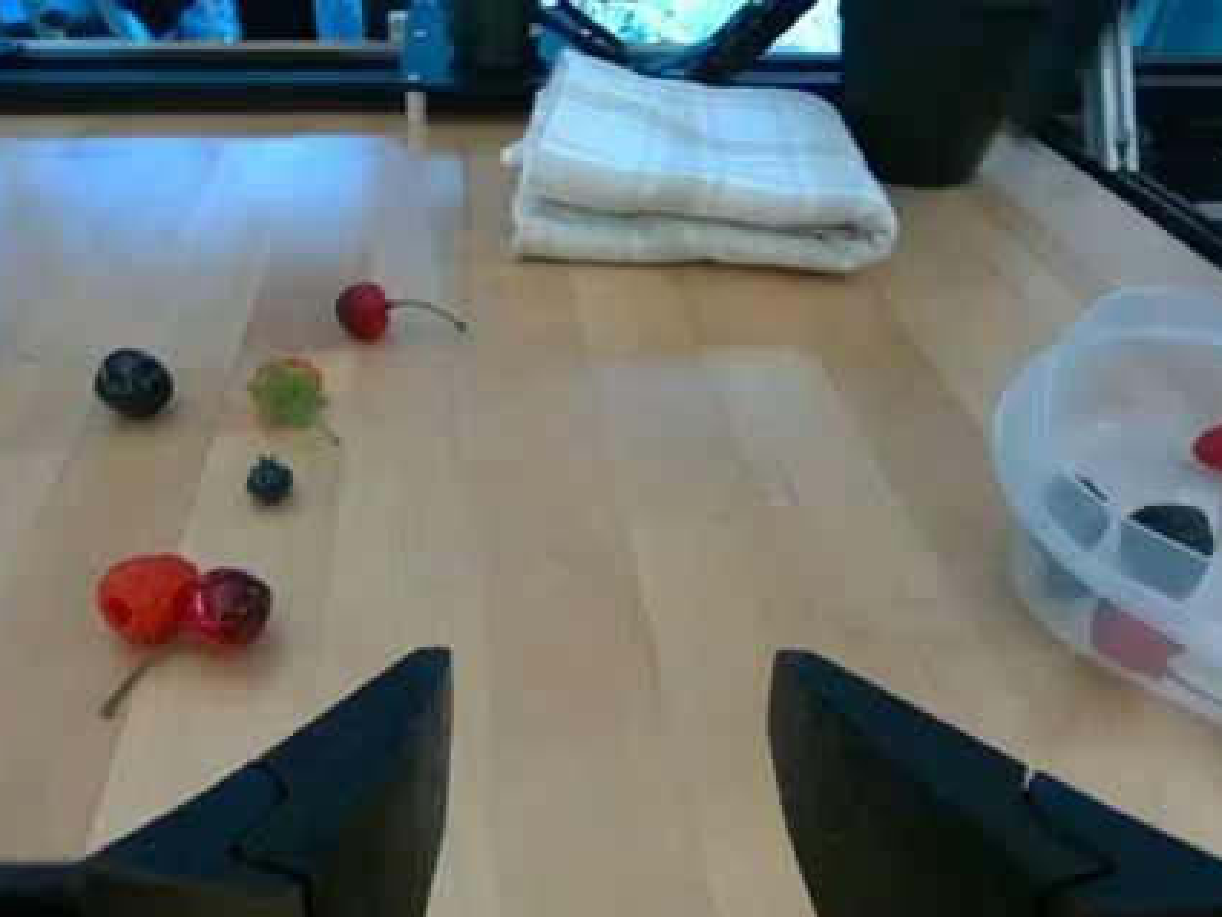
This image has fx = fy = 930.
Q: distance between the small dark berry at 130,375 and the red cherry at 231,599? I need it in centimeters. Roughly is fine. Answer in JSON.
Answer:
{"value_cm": 12}
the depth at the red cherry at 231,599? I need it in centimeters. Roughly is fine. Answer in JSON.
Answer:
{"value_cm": 25}
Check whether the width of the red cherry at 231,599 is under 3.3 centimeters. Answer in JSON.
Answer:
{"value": true}
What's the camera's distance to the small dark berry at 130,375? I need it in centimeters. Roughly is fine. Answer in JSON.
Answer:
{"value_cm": 33}
